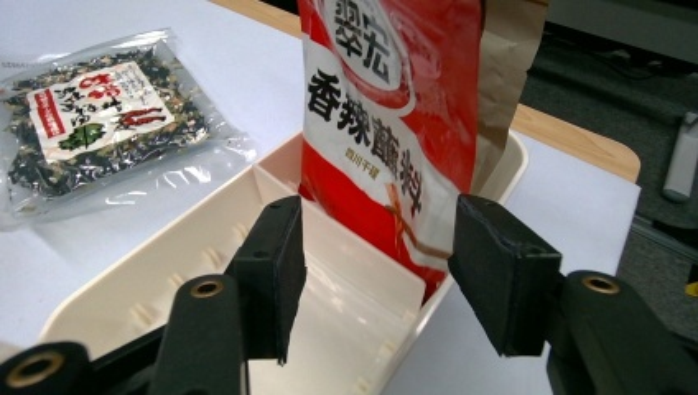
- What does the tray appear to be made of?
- Cream-coloured plastic
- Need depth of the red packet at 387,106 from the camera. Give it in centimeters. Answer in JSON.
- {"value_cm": 15.8}
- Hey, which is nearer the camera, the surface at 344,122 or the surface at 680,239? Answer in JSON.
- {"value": "surface at 344,122"}
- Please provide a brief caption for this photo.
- Gripper facing a food packet in a divided tray
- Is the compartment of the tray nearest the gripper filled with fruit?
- No, it is empty.
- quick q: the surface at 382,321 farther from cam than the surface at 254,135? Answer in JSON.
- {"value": false}
